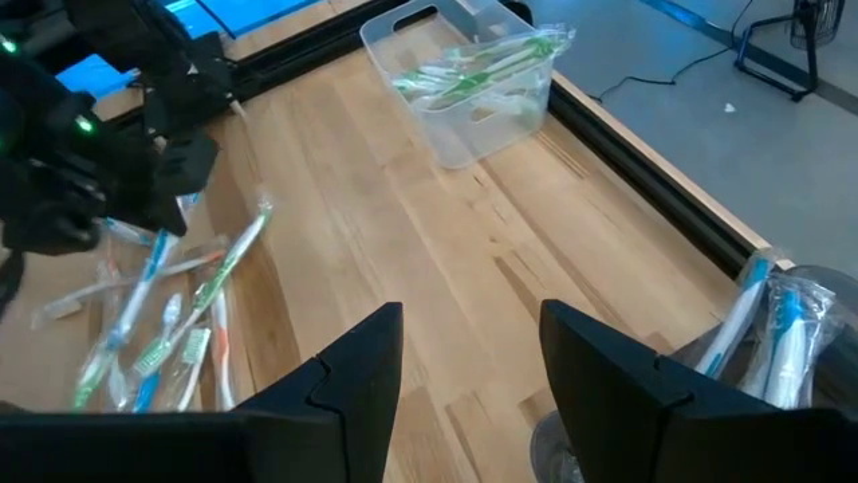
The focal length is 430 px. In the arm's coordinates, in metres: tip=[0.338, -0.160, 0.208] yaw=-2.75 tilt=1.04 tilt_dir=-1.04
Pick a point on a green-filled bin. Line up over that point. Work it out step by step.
Green-filled bin: pixel (477, 74)
Spot straight below the gripper: (528, 466)
Offset right in the picture: about -0.005 m
Offset up in the picture: about 0.339 m
Picture right, in the arm's axes = (cos(yaw), sin(yaw)) = (cos(-2.75), sin(-2.75)) = (-0.924, -0.382)
Picture up, in the arm's axes = (-sin(yaw), cos(yaw)) = (0.382, -0.924)
Move = offset right * picture right + offset up * picture up = -0.005 * (-0.924, -0.382) + 0.339 * (0.382, -0.924) = (0.134, -0.311) m
New position = tip + move = (0.338, -0.160) + (0.134, -0.311) = (0.472, -0.471) m
Distance to move = sqrt(0.134^2 + (-0.311)^2) = 0.339 m
Lined up already (within 0.02 m)? 0.339 >= 0.02, so no
